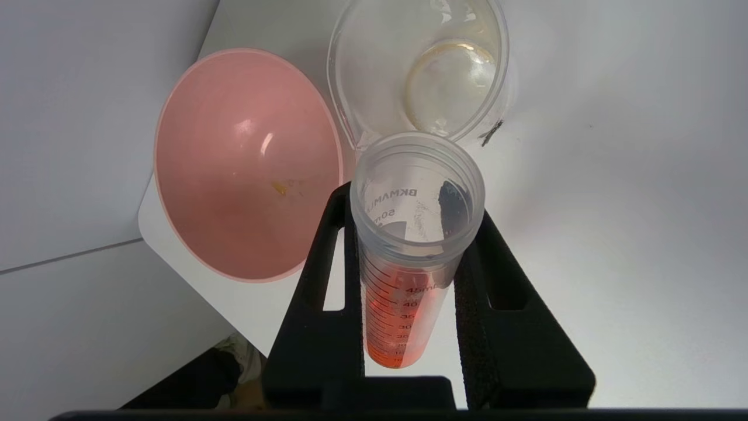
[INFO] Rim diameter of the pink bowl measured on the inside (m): 0.134 meters
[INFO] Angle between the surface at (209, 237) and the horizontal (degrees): 74 degrees
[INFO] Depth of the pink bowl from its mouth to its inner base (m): 0.069 meters
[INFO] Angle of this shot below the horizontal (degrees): 67 degrees
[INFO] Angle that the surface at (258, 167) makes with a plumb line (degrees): 61 degrees
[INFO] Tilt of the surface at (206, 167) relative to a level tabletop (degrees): 62 degrees
